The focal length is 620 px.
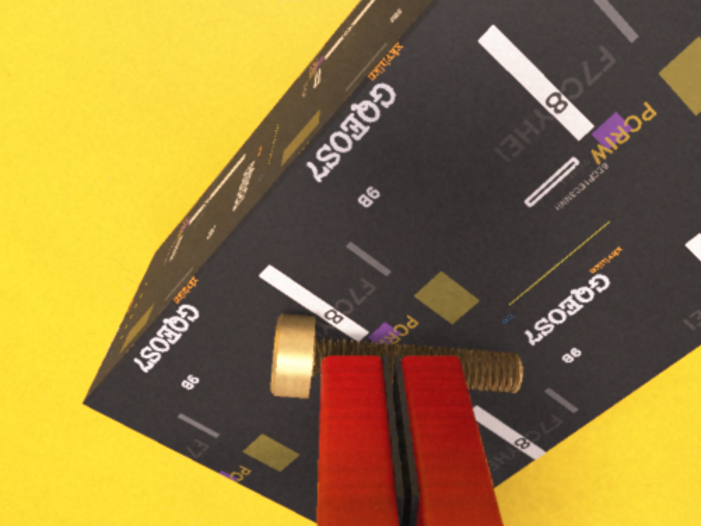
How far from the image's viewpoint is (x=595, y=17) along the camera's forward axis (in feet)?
0.31

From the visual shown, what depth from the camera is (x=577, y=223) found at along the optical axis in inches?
4.41

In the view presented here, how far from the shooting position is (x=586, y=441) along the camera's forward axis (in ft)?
0.77

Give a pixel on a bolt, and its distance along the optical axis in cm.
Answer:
(309, 353), 11.0 cm

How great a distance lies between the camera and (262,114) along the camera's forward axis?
6.53 inches

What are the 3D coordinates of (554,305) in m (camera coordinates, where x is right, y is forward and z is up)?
(0.040, 0.122, -0.008)

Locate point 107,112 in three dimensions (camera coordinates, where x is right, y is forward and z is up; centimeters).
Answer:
(-6.5, 16.5, 4.0)

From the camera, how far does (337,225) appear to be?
0.365ft

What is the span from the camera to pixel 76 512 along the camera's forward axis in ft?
0.82

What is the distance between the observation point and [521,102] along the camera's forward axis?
10.0 centimetres

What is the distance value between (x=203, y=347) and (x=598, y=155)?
0.08 m

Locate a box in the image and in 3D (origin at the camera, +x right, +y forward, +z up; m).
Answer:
(501, 193), at (0.026, 0.108, 0.012)

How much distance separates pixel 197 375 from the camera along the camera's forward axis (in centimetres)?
12.9
